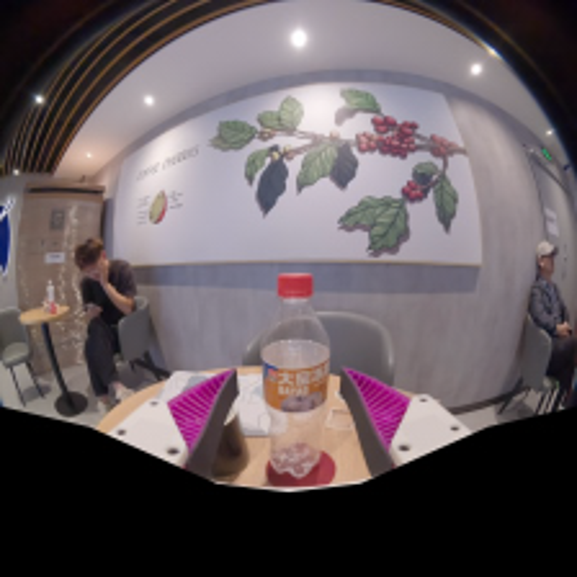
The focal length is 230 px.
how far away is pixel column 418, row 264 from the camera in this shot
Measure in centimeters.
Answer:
Roughly 106.5 cm.
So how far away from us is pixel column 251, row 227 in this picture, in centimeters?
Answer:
127.7 cm.
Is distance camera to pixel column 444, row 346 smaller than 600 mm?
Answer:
no
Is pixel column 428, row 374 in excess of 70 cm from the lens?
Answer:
yes
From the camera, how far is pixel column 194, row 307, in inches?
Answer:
The depth is 61.2 in.
